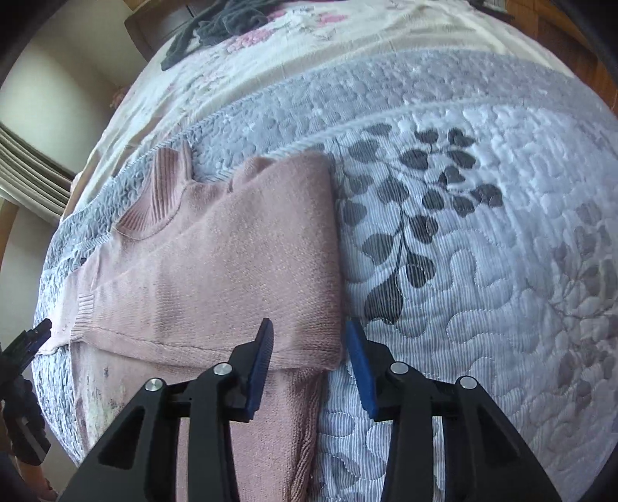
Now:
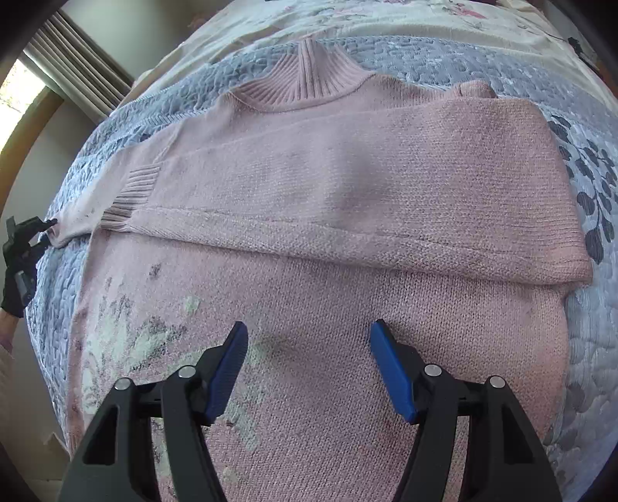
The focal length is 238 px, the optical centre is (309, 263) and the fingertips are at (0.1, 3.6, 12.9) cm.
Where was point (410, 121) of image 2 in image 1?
[193, 242]
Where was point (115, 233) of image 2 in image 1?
[82, 344]
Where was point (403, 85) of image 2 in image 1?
[205, 189]
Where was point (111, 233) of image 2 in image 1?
[80, 345]
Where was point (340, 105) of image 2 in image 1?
[171, 227]
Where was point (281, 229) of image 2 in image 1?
[141, 346]
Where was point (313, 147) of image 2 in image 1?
[150, 281]
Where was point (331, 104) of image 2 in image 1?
[168, 226]
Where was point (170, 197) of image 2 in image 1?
[102, 320]
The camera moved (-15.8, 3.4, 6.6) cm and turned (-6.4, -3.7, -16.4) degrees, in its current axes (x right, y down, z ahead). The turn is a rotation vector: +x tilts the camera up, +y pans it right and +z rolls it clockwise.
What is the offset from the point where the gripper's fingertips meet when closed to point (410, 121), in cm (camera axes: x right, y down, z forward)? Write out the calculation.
In image 1: (193, 242)
Lens distortion: too large to triangulate
Depth by eye ≈ 14.2 cm
Right of the camera ≈ 7.5 cm
Down from the camera ≈ -10.6 cm
Offset = (right, down, depth) − fingertips = (7.5, -10.6, 14.2) − (0.1, 3.6, 12.9) = (7.4, -14.2, 1.3) cm
Would closing now pinch that exact spot? no
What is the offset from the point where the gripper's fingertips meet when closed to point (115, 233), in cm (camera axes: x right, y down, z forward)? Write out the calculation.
In image 1: (82, 344)
Lens distortion: too large to triangulate
Depth by eye ≈ 20.7 cm
Right of the camera ≈ -22.7 cm
Down from the camera ≈ -3.5 cm
Offset = (right, down, depth) − fingertips = (-22.7, -3.5, 20.7) − (0.1, 3.6, 12.9) = (-22.8, -7.1, 7.8) cm
Would closing now pinch that exact spot? no
